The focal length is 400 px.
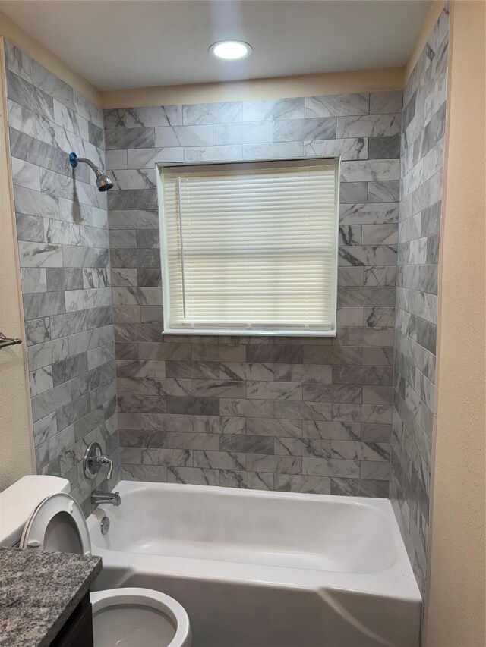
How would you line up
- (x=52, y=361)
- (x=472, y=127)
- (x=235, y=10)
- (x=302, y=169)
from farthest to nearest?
1. (x=302, y=169)
2. (x=52, y=361)
3. (x=235, y=10)
4. (x=472, y=127)

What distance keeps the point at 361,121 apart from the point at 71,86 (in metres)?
1.47

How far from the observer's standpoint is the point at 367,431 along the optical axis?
7.53 ft

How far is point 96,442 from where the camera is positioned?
7.32 feet

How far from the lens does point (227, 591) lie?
5.60 ft

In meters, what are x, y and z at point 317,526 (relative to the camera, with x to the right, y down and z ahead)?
(0.43, 1.17, 2.32)

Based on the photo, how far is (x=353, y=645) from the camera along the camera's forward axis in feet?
5.47

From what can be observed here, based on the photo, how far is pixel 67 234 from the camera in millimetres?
1977

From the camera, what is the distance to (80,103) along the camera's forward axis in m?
2.06

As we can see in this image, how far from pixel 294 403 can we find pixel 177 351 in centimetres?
76

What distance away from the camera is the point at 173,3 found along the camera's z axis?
4.95ft

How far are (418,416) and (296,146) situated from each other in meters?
1.49

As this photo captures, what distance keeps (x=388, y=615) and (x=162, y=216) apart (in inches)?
88.2

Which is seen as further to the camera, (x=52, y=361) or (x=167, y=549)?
(x=167, y=549)

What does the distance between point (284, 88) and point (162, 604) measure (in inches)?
96.7

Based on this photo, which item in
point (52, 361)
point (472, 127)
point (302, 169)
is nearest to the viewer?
point (472, 127)

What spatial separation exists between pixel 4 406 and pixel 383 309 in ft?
6.07

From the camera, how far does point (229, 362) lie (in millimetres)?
2385

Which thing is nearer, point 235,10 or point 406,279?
point 235,10

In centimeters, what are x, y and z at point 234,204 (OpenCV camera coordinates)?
(-5, -69, 233)

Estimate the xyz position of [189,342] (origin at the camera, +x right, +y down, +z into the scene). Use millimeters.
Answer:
(-319, 113, 2406)

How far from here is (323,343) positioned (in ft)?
7.50

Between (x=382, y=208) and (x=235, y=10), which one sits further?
(x=382, y=208)
